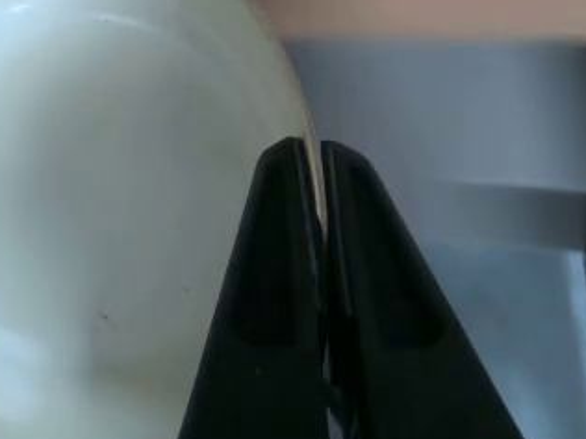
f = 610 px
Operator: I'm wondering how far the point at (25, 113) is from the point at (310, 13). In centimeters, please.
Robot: 14.8
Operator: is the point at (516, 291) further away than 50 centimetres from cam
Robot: Yep
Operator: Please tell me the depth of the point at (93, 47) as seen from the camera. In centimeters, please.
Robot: 15.3
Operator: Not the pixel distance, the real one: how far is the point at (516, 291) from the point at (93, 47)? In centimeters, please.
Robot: 85.3
